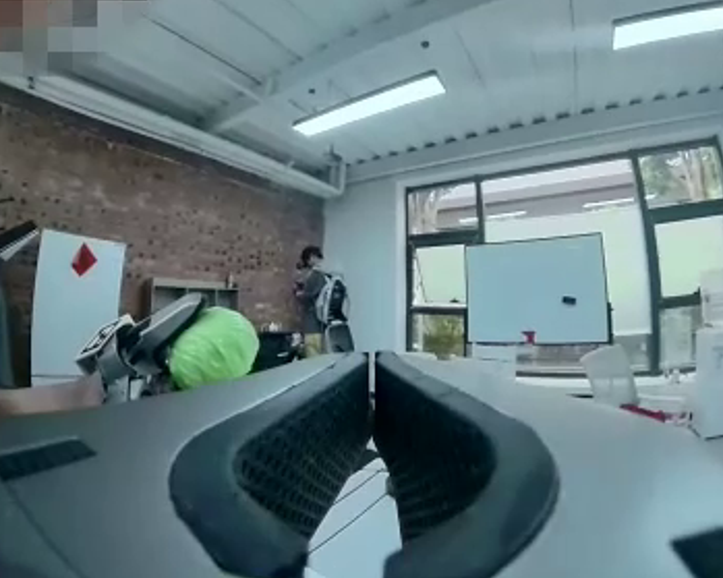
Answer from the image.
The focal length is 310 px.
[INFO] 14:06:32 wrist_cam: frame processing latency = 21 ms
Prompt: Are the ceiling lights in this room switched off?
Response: No, the ceiling lights are on.

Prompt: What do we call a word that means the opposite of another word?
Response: A word that means the opposite of another is called an antonym.

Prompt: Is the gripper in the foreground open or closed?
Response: Closed, or very nearly

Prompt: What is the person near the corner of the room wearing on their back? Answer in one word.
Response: Backpack

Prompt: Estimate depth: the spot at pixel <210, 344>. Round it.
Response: I'd say 0.3 meters.

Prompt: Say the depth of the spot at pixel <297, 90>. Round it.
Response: Its depth is about 1.9 meters.

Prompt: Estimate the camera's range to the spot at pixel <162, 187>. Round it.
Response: 2.4 meters, roughly.

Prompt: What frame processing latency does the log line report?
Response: 21 ms

